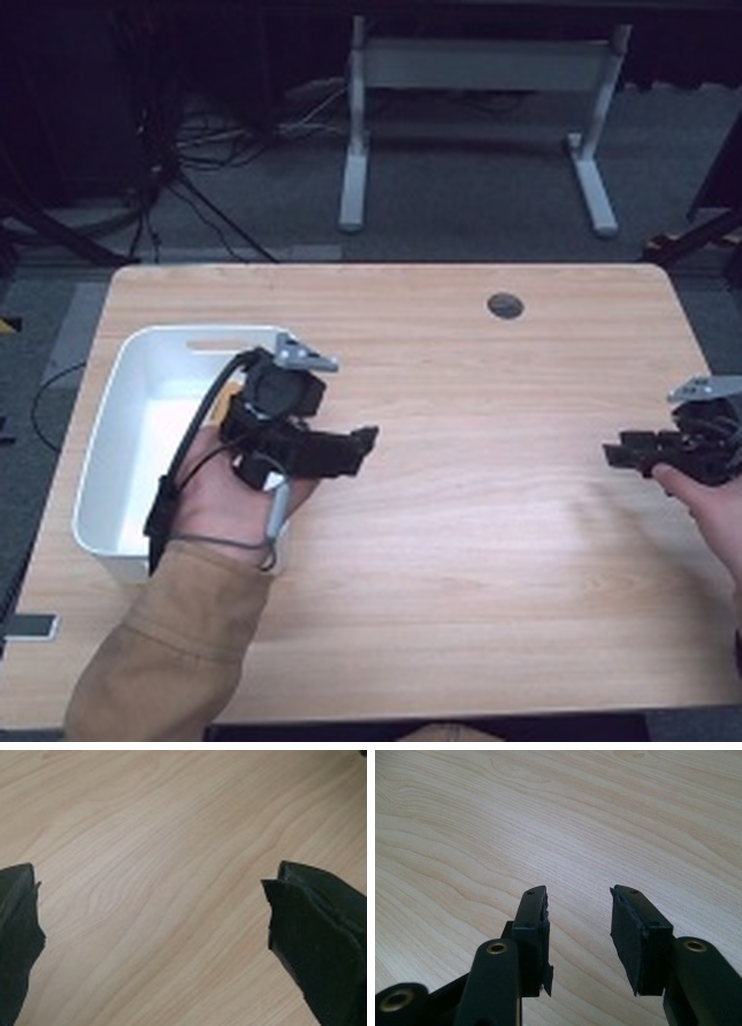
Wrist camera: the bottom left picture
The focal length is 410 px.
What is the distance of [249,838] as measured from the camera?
358mm

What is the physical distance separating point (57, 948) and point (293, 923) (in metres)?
0.213

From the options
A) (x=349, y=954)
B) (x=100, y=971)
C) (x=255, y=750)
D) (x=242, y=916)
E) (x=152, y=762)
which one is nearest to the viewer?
(x=349, y=954)

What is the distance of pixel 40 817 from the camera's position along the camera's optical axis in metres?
0.325

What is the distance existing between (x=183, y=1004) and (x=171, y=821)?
0.152m

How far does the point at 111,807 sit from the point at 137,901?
8.9 cm

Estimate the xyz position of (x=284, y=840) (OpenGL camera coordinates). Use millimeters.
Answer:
(83, 40, -364)

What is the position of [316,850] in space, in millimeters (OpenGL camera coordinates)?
(110, 32, -366)

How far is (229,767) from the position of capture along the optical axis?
393 mm

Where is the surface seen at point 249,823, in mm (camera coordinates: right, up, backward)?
(55, 55, -366)

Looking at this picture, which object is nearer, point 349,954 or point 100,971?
point 349,954

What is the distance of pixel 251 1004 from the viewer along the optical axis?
0.289 metres

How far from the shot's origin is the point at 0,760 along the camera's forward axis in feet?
1.129

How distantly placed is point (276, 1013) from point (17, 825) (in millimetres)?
239

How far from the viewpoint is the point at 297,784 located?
0.400 metres

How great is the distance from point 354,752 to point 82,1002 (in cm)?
35.9

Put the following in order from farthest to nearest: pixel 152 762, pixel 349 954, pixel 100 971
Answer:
pixel 152 762, pixel 100 971, pixel 349 954

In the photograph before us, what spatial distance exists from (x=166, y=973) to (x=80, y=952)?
0.200 ft

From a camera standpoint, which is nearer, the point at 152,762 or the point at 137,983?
the point at 137,983

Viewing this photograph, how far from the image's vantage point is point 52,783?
344mm

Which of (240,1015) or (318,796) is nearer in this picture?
(240,1015)

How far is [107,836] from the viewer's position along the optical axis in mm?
330

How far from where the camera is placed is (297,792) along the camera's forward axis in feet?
1.295
